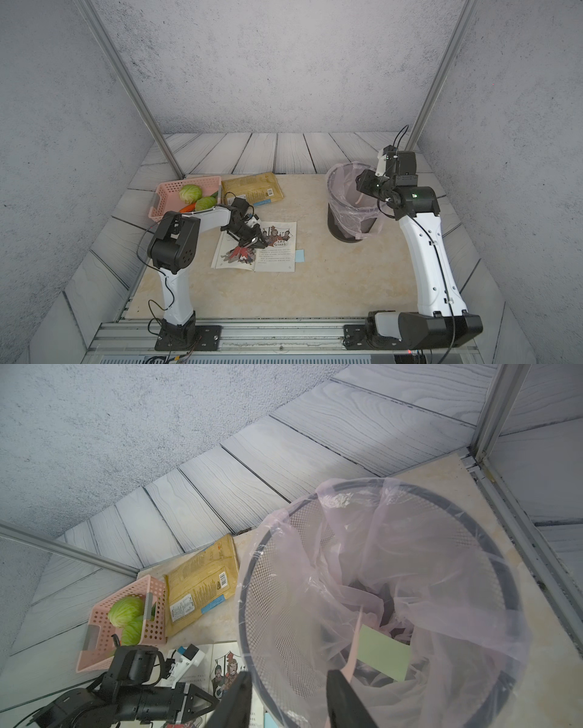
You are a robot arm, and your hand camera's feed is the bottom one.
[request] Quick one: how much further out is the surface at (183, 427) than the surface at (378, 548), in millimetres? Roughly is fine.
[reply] 187
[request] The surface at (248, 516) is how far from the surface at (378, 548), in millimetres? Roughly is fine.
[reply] 458
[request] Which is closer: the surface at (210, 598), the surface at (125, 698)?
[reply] surface at (125, 698)
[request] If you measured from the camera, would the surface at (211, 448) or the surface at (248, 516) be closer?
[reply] surface at (211, 448)
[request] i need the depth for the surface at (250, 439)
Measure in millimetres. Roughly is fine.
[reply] 457
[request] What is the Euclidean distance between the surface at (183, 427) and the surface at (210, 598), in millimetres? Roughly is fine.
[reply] 406
